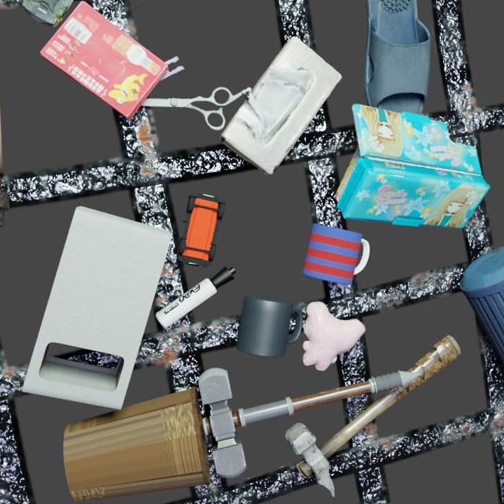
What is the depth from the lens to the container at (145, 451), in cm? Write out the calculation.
Edges: (62, 455), (203, 432)
Physical size across the view: about 19.0 cm
Size in pixels = sqrt((203 - 62)^2 + (455 - 432)^2) = 143 px
Focal length: about 640 px
Depth = focal length * physical size / size in pixels = 640 * 19.0 / 143 = 85.0 cm
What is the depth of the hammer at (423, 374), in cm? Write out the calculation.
Edges: (298, 470), (456, 341)
Physical size across the view: about 32.1 cm
Size in pixels = sqrt((456 - 298)^2 + (470 - 341)^2) = 204 px
Depth = focal length * physical size / size in pixels = 640 * 32.1 / 204 = 100.7 cm
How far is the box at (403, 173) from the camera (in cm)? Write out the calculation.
Edges: (338, 186), (490, 186)
Physical size across the view: about 22.4 cm
Size in pixels = 490 - 338 = 152 px
Depth = focal length * physical size / size in pixels = 640 * 22.4 / 152 = 94.3 cm
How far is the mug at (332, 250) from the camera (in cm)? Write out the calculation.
Edges: (307, 248), (367, 262)
Physical size across the view: about 9.2 cm
Size in pixels = sqrt((367 - 307)^2 + (262 - 248)^2) = 62 px
Depth = focal length * physical size / size in pixels = 640 * 9.2 / 62 = 95.0 cm
